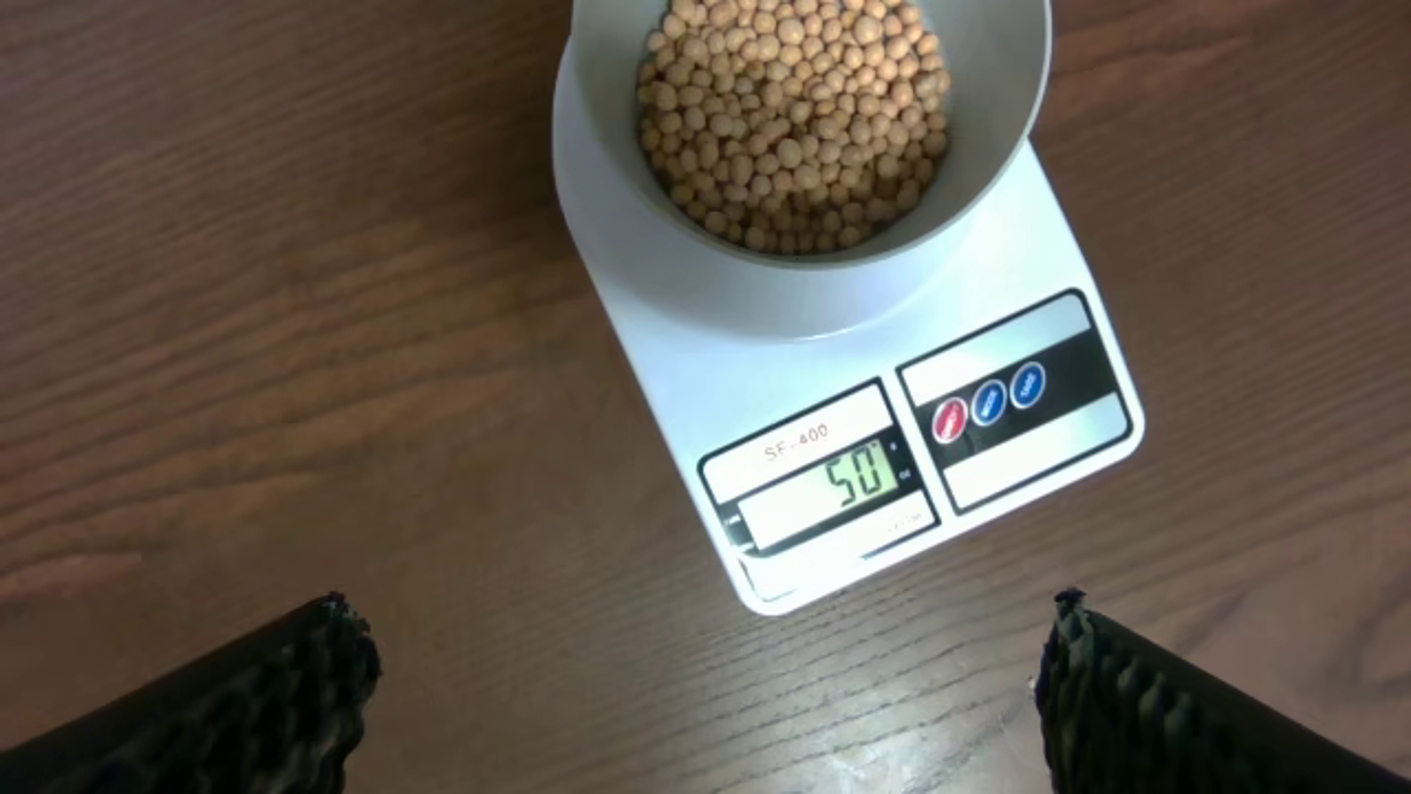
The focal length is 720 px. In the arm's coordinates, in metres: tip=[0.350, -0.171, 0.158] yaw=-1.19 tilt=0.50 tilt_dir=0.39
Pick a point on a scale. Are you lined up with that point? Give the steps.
Scale: pixel (865, 437)
Spot straight below the gripper: (712, 519)
Gap right in the picture ≈ 0.051 m
Gap up in the picture ≈ 0.027 m
Picture right, in the arm's axes = (cos(yaw), sin(yaw)) = (cos(-1.19), sin(-1.19)) = (0.372, -0.928)
Picture up, in the arm's axes = (-sin(yaw), cos(yaw)) = (0.928, 0.372)
Move = gap right * picture right + gap up * picture up = 0.051 * (0.372, -0.928) + 0.027 * (0.928, 0.372) = (0.044, -0.037) m
New position = tip + move = (0.350, -0.171) + (0.044, -0.037) = (0.394, -0.208) m
Length of the move = sqrt(0.044^2 + (-0.037)^2) = 0.057 m
Lined up (within 0.02 m)? 0.057 >= 0.02, so no
